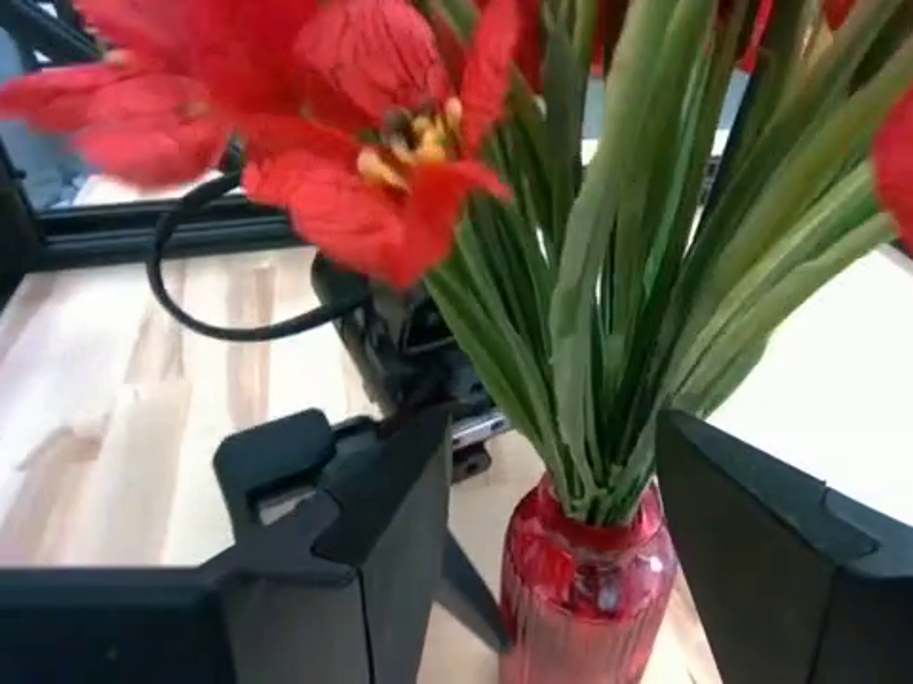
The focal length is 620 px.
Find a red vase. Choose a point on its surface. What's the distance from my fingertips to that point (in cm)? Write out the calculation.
Where the fingertips would meet: pixel (569, 440), depth ≈ 10.9 cm
Red vase: pixel (586, 576), depth ≈ 15.9 cm
Ahead = object depth - fingertip depth = 15.9 - 10.9 = 5.0 cm
Right of the fingertips ≈ 0.9 cm
Down from the fingertips ≈ 4.4 cm
Straight-line distance = √(ahead² + right² + down²) = √(5.0² + 0.9² + 4.4²) = 6.7 cm
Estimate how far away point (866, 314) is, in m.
0.47
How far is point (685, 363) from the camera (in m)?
0.12
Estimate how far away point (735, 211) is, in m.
0.10
